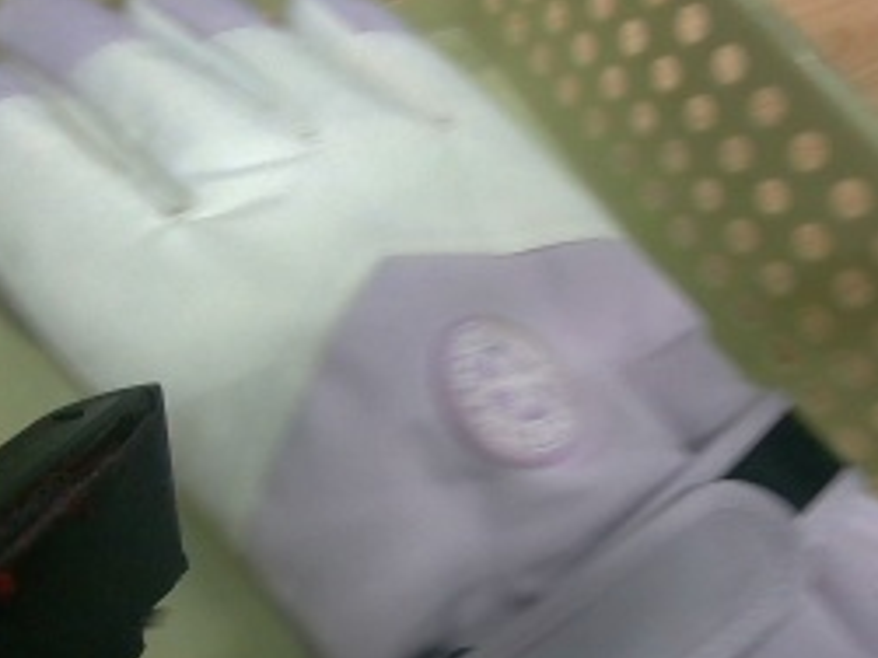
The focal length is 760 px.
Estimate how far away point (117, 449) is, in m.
0.072
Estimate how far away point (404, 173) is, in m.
0.149
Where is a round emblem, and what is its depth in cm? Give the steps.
Location: (508, 390)
Edge pixels: (466, 327), (546, 455)
Apparent size = √((546 - 466)² + (455 - 327)²) = 151 px
Real size ≈ 2.7 cm
Depth = focal length · real size / apparent size = 760 · 2.7 / 151 = 13.6 cm
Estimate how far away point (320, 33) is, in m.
0.170
